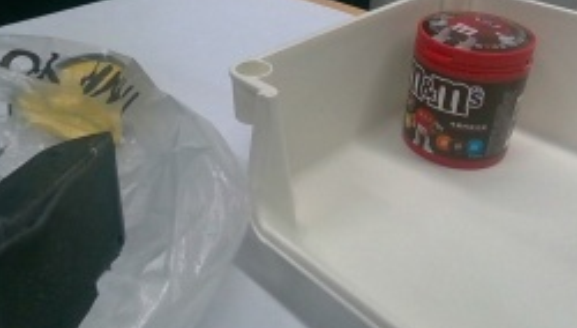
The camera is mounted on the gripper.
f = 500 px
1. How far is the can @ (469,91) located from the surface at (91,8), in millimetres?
About 409 millimetres.
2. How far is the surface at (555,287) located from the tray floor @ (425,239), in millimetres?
About 60 millimetres.
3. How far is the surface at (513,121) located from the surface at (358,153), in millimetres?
About 90 millimetres.
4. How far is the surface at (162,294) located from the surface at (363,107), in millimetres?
About 180 millimetres.
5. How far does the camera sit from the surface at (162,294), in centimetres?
About 16.2 centimetres.
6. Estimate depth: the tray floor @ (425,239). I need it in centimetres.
About 24.8 centimetres.
